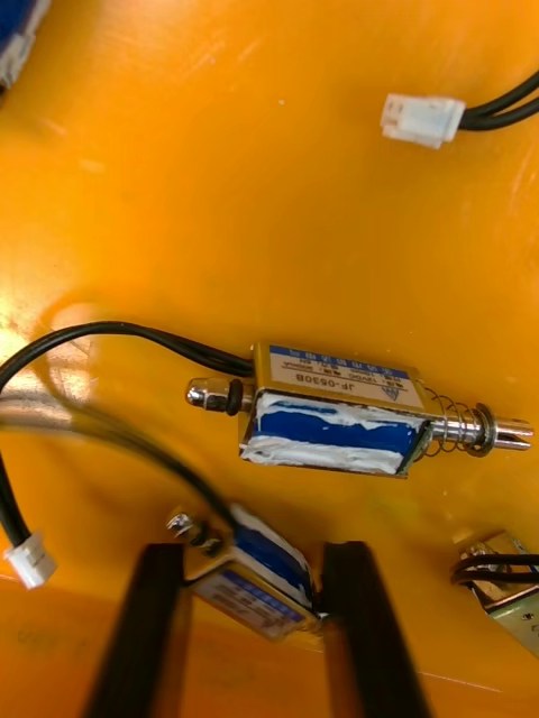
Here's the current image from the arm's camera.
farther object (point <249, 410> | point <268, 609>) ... point <268, 609>
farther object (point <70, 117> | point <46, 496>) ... point <46, 496>
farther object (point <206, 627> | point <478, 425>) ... point <206, 627>
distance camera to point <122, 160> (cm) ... 6.1
